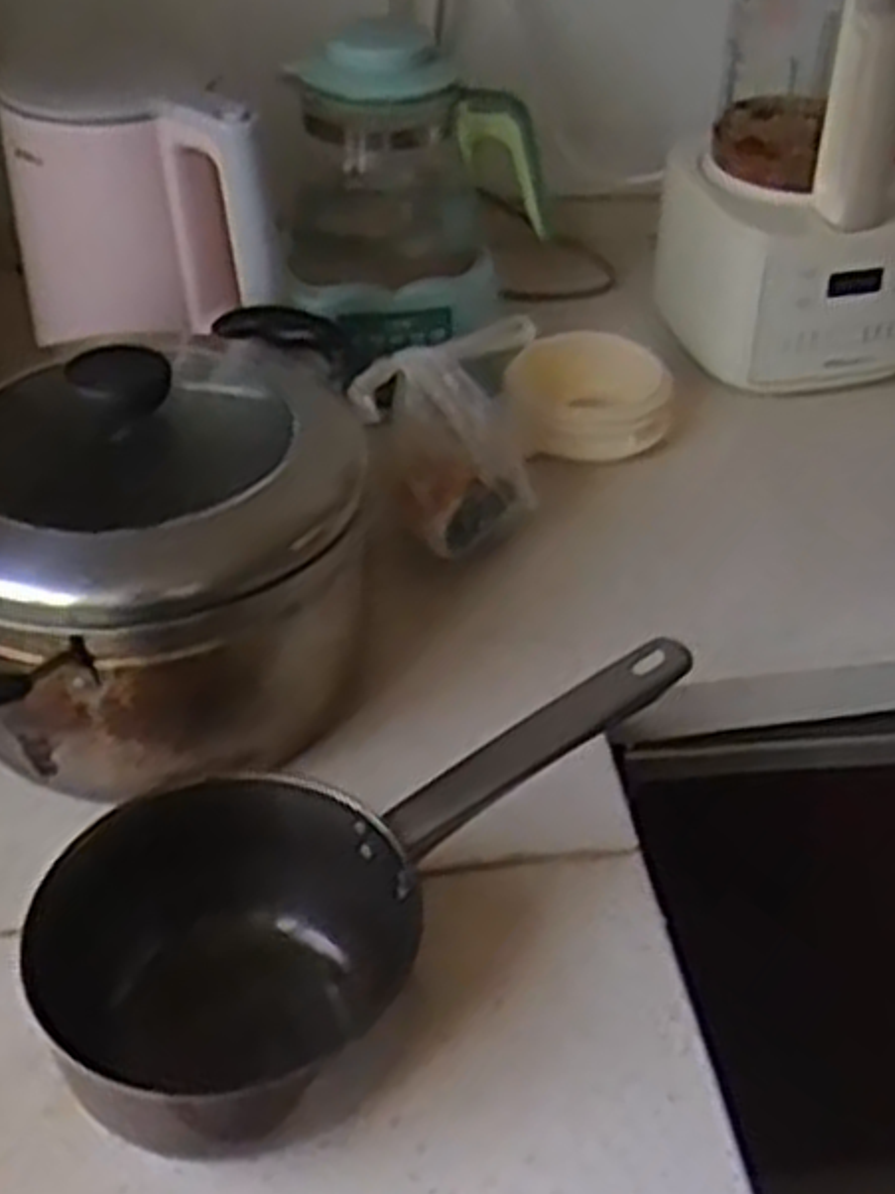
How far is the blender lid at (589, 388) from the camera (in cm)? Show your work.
Edge pixels: (503, 395), (675, 395)
Real size ≈ 12.6 cm
Size in the image = 675 − 503 = 172 px
Focal length ≈ 1400 px
Distance from the camera = focal length × real size ÷ size in the image = 1400 × 12.6 ÷ 172 = 102.6 cm
